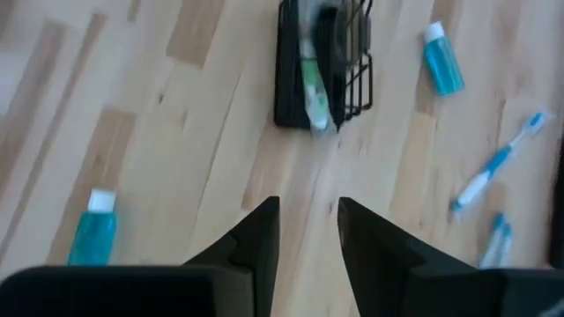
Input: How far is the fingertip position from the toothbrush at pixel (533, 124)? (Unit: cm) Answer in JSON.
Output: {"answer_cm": 43.5}
